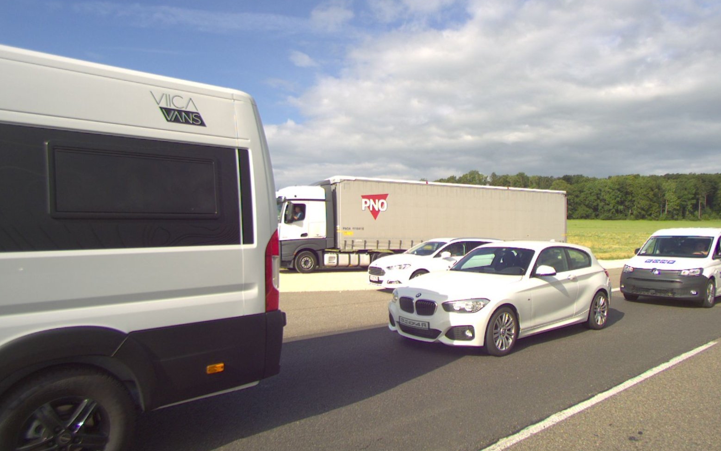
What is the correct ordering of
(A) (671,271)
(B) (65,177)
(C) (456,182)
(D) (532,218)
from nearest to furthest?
(B) (65,177) < (A) (671,271) < (C) (456,182) < (D) (532,218)

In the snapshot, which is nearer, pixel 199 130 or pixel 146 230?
pixel 146 230

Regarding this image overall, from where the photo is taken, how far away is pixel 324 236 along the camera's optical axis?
1988 cm

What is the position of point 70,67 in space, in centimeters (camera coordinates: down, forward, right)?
(-88, 280, -168)

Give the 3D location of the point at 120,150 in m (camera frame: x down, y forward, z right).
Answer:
(-0.43, 2.87, -1.44)

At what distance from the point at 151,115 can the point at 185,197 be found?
21.1 inches

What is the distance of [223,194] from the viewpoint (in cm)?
319

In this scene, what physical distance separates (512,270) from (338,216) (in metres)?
14.3

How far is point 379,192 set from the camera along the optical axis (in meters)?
20.9

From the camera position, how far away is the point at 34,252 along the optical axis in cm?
257

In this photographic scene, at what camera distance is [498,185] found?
23397mm

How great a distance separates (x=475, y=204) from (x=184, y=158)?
21.0m

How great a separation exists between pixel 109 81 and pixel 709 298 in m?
11.4

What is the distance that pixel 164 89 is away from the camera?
3.10 meters

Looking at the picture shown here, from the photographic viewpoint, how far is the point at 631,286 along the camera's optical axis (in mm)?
10283

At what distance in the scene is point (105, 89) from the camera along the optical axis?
9.44 ft

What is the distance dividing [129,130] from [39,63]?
20.9 inches

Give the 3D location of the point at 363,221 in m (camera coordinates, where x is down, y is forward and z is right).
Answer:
(-0.17, 20.52, 0.14)

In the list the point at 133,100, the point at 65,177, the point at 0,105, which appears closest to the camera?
the point at 0,105

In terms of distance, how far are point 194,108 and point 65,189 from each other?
193cm

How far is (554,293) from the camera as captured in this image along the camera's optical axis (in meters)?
6.36

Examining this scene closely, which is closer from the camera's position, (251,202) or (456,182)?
(251,202)
